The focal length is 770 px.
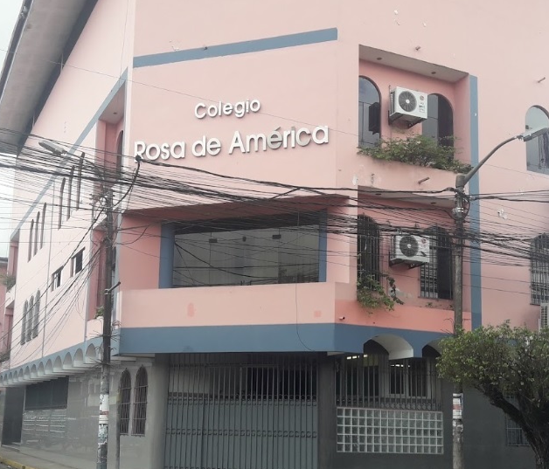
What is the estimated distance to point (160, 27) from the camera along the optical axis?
19.5m

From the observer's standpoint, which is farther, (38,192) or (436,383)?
(38,192)

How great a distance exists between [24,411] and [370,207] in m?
23.6

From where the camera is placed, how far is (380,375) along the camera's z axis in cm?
1824

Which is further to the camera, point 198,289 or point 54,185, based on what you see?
point 54,185

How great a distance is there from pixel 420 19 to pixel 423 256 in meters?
6.21

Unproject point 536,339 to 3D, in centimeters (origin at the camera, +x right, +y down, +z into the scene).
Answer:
(486, 195, 1433)

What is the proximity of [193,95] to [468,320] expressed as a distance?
8673 mm

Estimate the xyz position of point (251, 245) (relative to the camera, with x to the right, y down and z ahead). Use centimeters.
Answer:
(-58, 28, 1913)

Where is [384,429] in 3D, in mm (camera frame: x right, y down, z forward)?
(2553, 4540, 17841)

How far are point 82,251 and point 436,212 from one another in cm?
1031

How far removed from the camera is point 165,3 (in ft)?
64.5

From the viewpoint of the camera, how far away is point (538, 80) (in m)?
21.4

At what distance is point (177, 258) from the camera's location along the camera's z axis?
1947 centimetres

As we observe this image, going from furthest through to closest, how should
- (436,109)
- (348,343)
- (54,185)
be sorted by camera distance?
(54,185) → (436,109) → (348,343)

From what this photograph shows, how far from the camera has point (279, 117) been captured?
18279 millimetres

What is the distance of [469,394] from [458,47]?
8912 mm

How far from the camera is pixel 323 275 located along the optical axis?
17.8 m

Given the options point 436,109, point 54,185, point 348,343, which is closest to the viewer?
point 348,343

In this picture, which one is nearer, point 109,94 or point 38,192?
point 109,94

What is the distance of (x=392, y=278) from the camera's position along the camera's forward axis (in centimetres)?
1864

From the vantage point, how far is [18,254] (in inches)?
1496

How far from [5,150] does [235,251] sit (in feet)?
20.0
